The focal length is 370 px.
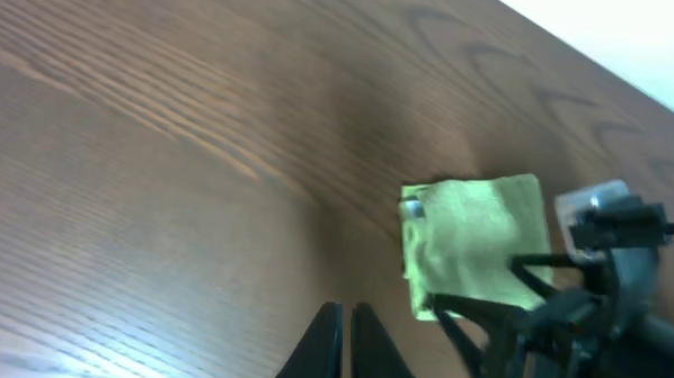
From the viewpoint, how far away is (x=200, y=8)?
35.0 centimetres

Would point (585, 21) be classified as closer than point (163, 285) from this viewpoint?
No

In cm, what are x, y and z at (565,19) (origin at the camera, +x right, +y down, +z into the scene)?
(30.1, -22.4, 47.4)

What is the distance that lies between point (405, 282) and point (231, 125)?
216 mm

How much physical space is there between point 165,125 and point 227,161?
60mm

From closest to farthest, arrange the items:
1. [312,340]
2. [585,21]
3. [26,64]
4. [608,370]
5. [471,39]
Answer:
[312,340] → [608,370] → [26,64] → [471,39] → [585,21]

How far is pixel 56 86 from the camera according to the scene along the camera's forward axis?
0.987ft

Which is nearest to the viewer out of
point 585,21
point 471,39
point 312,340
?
point 312,340

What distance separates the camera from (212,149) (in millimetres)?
323

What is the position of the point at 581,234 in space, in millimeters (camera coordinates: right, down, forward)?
(139, 26, 204)

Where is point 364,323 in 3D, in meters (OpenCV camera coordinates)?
(0.006, 0.029, 0.078)

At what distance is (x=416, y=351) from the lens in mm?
331

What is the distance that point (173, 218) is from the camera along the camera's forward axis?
11.88 inches

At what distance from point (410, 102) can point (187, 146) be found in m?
0.227

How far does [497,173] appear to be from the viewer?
1.314ft

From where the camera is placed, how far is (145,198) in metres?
0.300

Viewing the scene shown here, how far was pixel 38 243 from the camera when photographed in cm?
27.3

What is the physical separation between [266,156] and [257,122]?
1.36 inches

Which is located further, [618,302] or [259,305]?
[259,305]

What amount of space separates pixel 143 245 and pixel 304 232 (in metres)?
0.130

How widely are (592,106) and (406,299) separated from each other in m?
0.365

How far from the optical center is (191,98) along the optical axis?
12.92 inches

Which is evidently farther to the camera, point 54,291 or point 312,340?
point 54,291
